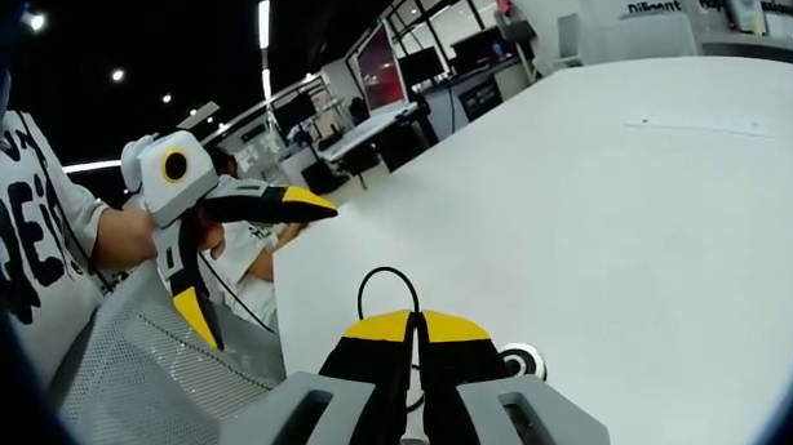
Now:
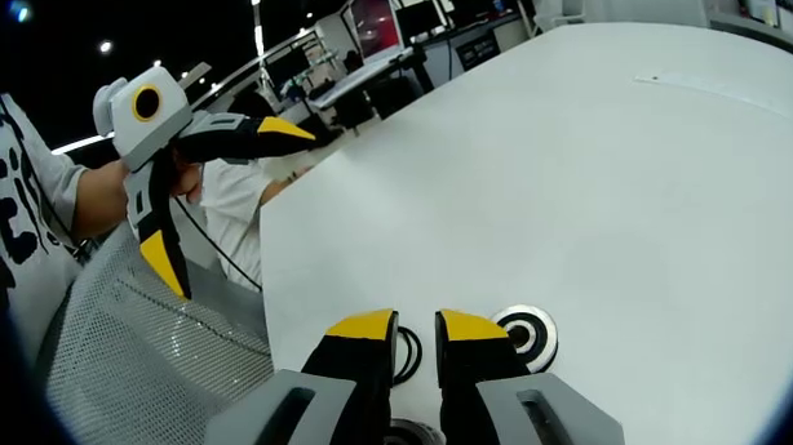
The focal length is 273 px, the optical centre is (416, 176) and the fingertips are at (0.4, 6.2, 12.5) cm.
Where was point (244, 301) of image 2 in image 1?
[262, 343]
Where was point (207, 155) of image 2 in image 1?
[232, 217]
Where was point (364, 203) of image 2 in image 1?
[375, 255]
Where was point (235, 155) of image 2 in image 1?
[260, 219]
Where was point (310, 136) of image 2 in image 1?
[332, 205]
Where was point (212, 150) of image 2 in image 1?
[237, 212]
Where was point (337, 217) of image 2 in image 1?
[350, 268]
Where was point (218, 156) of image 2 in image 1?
[244, 219]
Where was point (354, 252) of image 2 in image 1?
[367, 301]
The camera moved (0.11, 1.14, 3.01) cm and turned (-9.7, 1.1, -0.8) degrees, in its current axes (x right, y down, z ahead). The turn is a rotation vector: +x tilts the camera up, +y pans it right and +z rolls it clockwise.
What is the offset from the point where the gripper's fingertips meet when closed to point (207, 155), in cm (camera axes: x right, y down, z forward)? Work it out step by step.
Match in image 1: (232, 217)
Lens distortion: too large to triangulate
Estimated depth ≈ 18.0 cm
Right of the camera ≈ -17.6 cm
Down from the camera ≈ -1.7 cm
Offset = (right, down, depth) − fingertips = (-17.6, -1.7, 18.0) − (0.4, 6.2, 12.5) = (-18.0, -7.9, 5.5) cm
Between the fingers? no
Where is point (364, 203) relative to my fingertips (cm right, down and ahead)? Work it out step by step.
Match in image 1: (375, 255)
Lens distortion: small
Without the rotation = (375, 255) rotated by (9.7, -1.1, 0.8) degrees = (370, 206)
Shift in x = 370 − 364 = 6 px, too small to triangulate
Estimated depth ≈ 33.4 cm
Right of the camera = (x − centre x) × depth / focal length = (364 − 416) × 33.4 / 273 = -6.4 cm
Down from the camera = (y − centre y) × depth / focal length = (203 − 176) × 33.4 / 273 = 3.3 cm
Offset = (right, down, depth) − fingertips = (-6.4, 3.3, 33.4) − (0.4, 6.2, 12.5) = (-6.8, -2.9, 20.9) cm
Between the fingers? no
